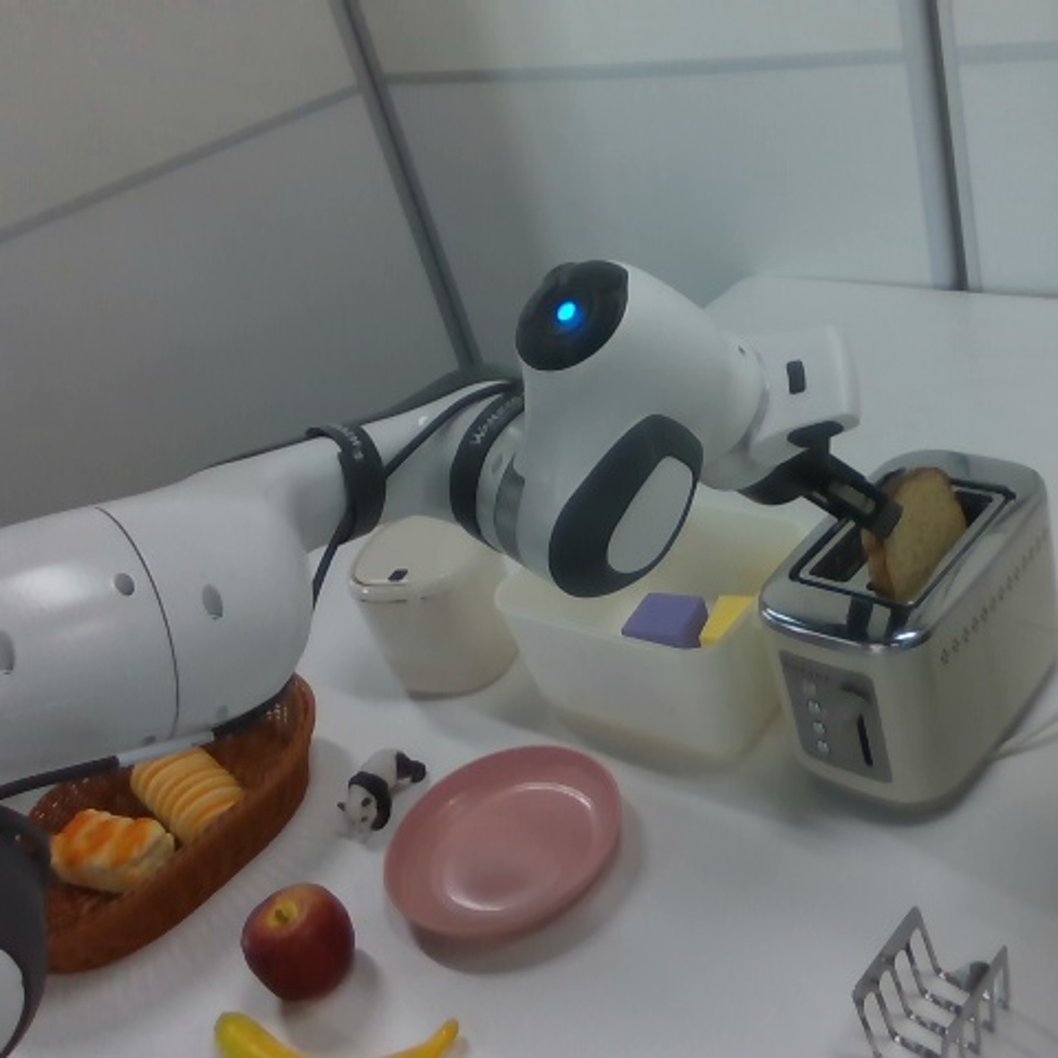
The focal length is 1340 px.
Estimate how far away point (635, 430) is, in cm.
72.0
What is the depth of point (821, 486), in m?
0.872
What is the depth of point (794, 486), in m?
0.857
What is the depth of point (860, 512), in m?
0.874
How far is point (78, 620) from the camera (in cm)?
53.3
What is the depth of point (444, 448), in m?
0.772
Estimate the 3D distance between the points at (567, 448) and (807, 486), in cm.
20.7
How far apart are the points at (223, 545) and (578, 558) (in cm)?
20.3
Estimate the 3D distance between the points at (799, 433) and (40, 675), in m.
0.429
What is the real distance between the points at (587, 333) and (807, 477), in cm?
21.9
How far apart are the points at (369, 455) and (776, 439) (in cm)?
23.4
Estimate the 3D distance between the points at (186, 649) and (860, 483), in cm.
49.0
